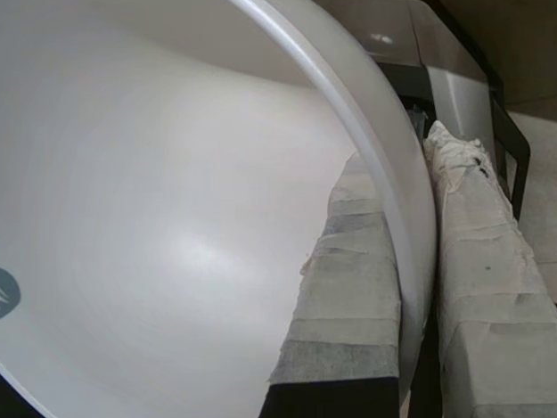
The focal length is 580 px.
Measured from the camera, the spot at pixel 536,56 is 97 cm away.
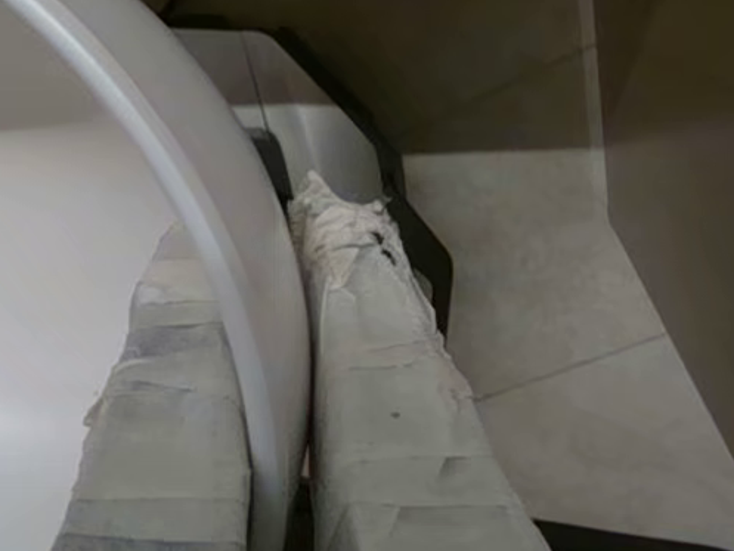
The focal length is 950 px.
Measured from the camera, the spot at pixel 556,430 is 119 cm away.
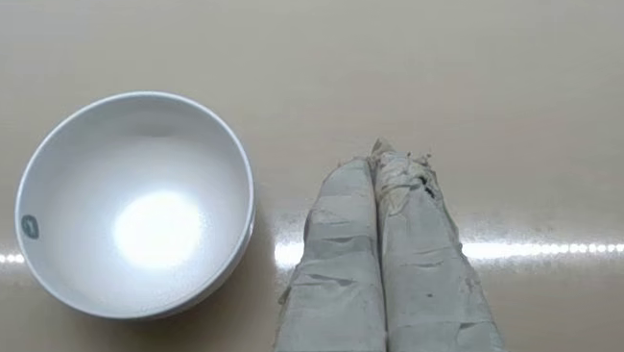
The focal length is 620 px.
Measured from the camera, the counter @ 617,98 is 39 cm away.
